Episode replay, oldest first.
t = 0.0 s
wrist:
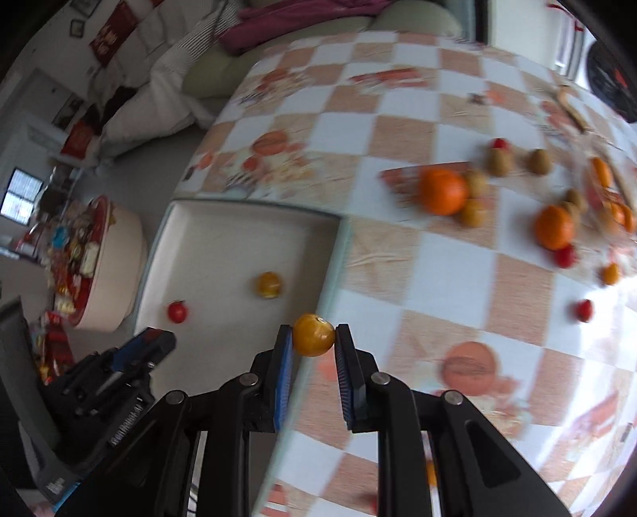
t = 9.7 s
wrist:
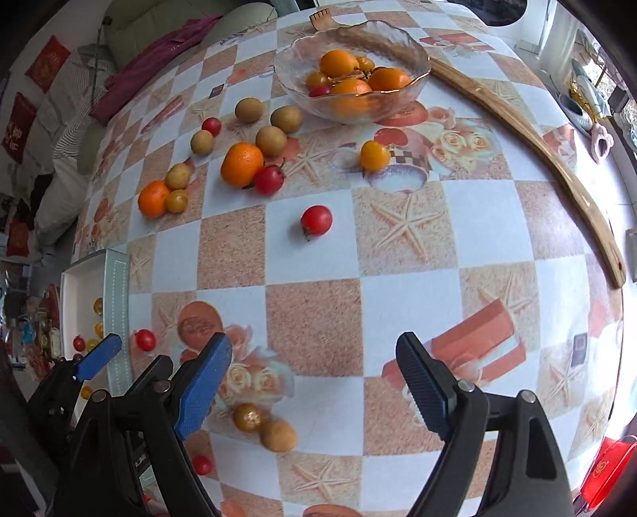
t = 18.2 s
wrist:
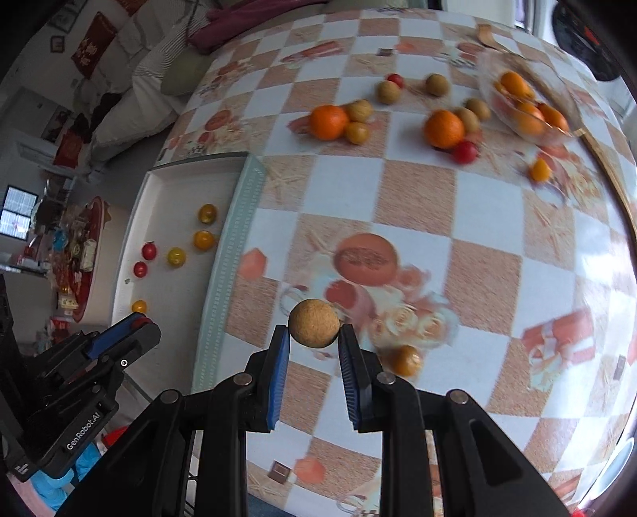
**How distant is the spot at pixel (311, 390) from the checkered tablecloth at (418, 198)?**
18.1 cm

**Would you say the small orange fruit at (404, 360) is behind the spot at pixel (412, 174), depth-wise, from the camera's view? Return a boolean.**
false

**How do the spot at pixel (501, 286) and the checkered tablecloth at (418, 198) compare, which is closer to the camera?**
the spot at pixel (501, 286)

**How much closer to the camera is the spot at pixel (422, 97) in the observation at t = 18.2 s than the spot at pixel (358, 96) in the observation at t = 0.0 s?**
4.3 cm

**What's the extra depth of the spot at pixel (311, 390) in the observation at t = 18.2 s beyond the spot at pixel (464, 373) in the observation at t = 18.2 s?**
4.0 cm

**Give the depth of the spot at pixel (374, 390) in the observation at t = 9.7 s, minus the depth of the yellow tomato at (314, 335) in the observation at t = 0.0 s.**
2.6 cm

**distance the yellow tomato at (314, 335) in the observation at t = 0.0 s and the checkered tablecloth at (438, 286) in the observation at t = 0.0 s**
10.9 cm

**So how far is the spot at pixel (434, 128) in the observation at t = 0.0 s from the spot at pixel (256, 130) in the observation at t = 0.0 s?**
21.5 cm

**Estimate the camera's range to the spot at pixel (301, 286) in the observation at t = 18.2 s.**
20.5 cm

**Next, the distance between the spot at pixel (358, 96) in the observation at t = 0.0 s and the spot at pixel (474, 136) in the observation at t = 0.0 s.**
14.1 cm

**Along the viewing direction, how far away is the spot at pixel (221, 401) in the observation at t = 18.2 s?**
6.7 cm

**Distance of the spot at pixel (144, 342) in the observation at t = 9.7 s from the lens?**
18.2 cm

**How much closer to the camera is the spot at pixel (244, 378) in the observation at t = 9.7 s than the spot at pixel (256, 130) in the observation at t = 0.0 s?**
10.7 cm

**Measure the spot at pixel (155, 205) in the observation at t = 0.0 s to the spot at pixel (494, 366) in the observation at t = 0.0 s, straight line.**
162.3 cm

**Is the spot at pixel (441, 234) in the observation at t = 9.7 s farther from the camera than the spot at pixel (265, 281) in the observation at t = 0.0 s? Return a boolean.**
false

